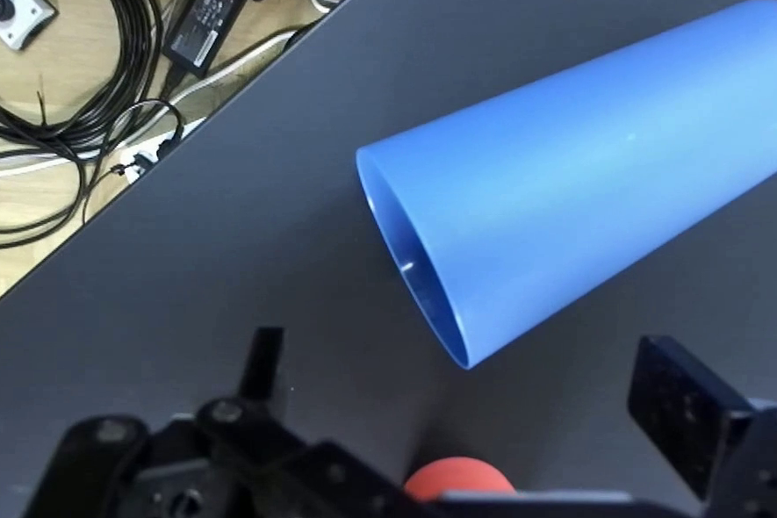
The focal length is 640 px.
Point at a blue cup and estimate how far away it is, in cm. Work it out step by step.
Position in the image: (602, 172)
Edges: (571, 68), (659, 246)
Size in pixels = √((659 − 571)² + (246 − 68)²) = 199 px
Real size ≈ 7.0 cm
Distance from the camera = focal length × real size ÷ size in pixels = 640 × 7.0 ÷ 199 = 22.5 cm
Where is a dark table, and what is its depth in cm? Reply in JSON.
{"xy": [170, 253], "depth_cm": 27.8}
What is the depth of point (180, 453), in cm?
11.2
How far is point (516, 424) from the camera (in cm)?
30.2
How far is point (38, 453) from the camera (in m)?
0.299
